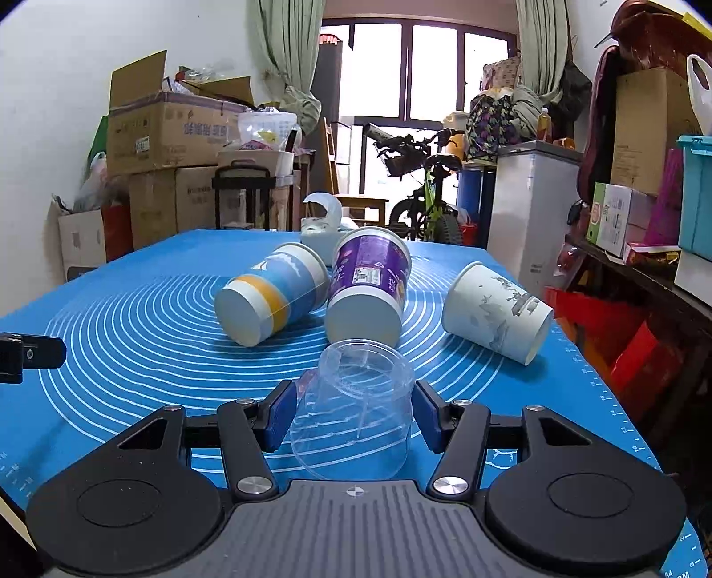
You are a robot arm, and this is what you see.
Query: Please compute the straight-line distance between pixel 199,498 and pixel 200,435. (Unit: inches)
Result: 1.6in
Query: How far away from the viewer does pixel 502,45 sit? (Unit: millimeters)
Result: 2213mm
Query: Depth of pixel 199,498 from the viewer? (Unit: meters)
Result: 0.049m
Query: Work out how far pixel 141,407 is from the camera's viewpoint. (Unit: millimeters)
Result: 171mm
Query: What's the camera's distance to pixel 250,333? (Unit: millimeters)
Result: 235mm
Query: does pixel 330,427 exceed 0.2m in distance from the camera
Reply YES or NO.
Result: NO
